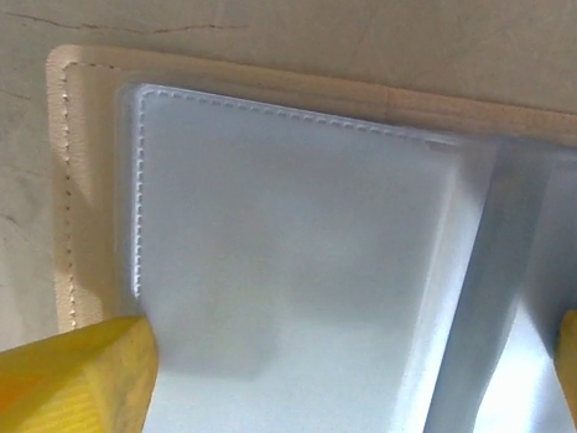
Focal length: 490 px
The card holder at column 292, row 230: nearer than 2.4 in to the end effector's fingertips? yep
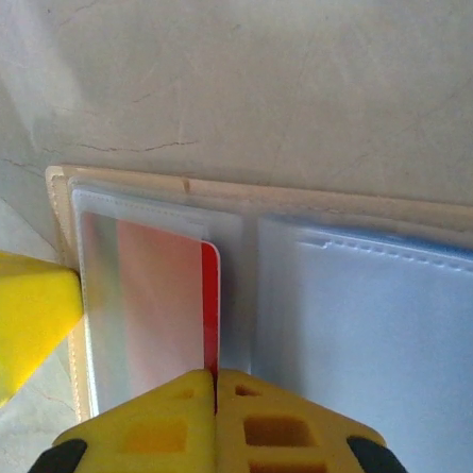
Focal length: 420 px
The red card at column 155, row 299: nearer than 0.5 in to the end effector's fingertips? nope
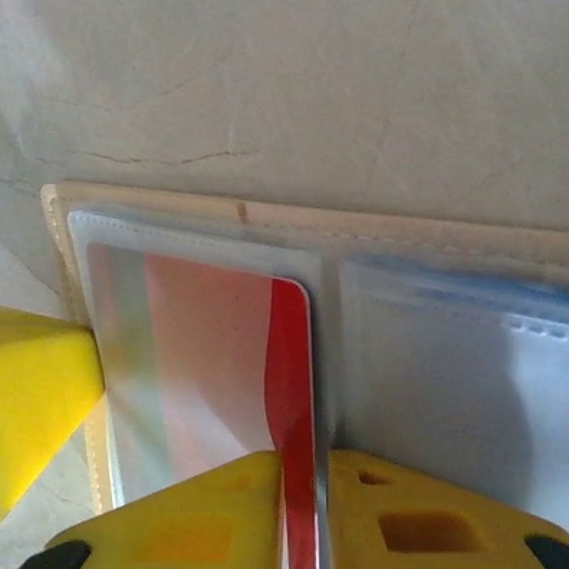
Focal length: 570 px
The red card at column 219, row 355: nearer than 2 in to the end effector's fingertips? yep
